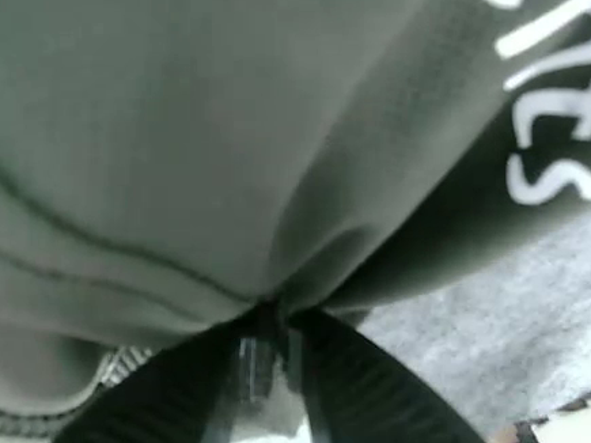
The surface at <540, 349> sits 16.9 centimeters from the camera.
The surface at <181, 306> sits 10.9 centimeters from the camera.
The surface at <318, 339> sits 11.2 centimeters from the camera.
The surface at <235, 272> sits 10.7 centimeters from the camera.
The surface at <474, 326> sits 14.7 centimeters from the camera.
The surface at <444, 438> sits 8.9 centimeters from the camera.
